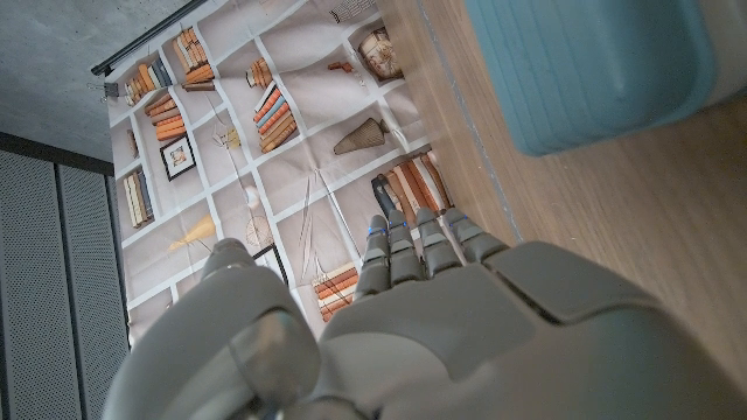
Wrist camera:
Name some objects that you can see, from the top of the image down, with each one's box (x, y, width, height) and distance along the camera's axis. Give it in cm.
bookshelf print fabric backdrop: [106, 0, 322, 342], 70.2 cm
blue plastic container: [466, 0, 254, 156], 8.5 cm

